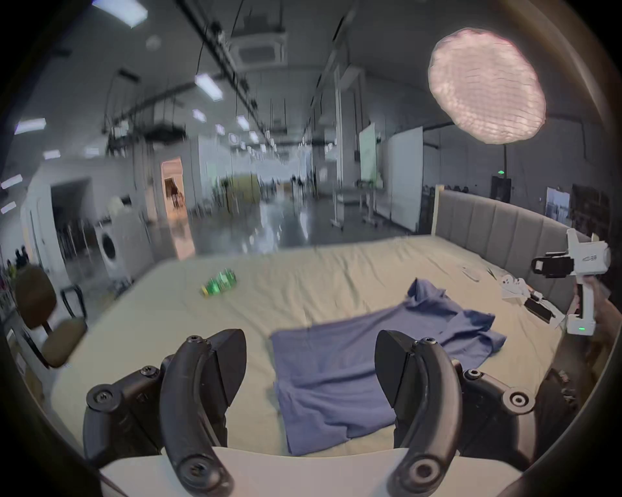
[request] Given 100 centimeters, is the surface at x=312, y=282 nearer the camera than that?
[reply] yes
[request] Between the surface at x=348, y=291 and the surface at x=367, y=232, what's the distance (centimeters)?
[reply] 255
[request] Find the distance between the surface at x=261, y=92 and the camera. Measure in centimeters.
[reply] 547
